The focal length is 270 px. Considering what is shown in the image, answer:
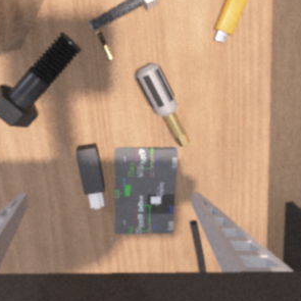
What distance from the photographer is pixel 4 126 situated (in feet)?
0.683

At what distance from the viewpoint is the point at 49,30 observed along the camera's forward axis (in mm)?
185

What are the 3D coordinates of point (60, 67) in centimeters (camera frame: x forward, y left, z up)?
(18.0, 6.4, 5.9)

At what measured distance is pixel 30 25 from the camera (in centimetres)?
17.7

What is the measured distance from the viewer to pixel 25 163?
22.4cm

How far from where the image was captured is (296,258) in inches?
59.08

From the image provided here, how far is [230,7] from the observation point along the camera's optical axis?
0.193 meters

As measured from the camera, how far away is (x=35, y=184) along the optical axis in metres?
0.233

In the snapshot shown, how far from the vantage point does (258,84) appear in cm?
22.8

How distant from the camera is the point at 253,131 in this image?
244 mm
